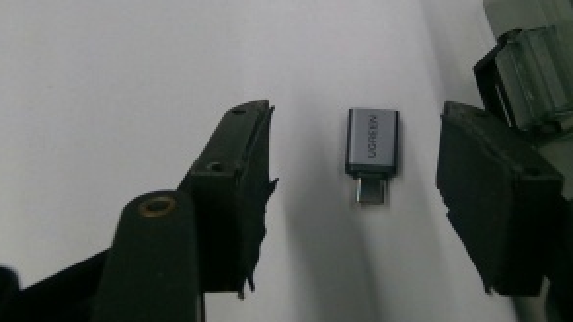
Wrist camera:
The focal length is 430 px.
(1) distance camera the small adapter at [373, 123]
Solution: 12.0 centimetres, roughly.
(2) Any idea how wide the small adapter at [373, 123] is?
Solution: About 1.4 centimetres across.
